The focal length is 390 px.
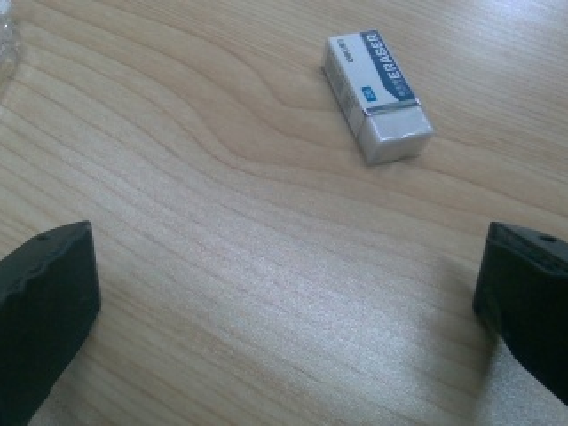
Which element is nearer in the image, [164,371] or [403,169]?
[164,371]

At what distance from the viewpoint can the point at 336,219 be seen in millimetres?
109

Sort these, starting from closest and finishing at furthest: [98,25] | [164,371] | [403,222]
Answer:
[164,371]
[403,222]
[98,25]

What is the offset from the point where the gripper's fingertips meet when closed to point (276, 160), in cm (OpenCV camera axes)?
(-0.2, -2.2, 0.3)

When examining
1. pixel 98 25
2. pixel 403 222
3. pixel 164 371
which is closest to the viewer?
pixel 164 371

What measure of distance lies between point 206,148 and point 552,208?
101 mm

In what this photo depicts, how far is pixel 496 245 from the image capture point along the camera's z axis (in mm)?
80

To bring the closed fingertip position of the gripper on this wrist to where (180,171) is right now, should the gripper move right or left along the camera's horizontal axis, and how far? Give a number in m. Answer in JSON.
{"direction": "left", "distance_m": 0.030}

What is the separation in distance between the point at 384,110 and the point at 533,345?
6.8 cm

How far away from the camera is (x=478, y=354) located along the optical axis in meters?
0.096

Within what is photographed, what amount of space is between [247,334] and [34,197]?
72 mm

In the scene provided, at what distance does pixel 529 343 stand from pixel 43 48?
0.166 m

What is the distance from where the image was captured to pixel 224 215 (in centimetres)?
10.7

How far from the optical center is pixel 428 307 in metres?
0.100

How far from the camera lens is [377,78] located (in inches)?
4.64

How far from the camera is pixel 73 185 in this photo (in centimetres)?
10.7

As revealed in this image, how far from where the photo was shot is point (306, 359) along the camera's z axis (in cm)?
9.2

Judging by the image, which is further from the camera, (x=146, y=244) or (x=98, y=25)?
(x=98, y=25)

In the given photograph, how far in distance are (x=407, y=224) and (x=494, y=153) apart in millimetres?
39

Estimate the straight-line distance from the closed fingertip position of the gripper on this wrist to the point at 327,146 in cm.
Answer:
3.1

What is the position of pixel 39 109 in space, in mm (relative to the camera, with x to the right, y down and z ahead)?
(-79, -34, 119)

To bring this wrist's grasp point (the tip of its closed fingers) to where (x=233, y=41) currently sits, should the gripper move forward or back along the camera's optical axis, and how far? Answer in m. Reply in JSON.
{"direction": "forward", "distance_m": 0.025}

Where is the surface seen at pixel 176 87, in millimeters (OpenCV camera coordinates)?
(-36, -42, 126)

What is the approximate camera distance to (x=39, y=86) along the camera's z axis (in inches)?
4.85

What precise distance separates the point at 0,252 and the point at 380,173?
0.356ft

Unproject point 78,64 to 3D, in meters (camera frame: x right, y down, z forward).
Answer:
(-0.071, -0.052, 0.128)
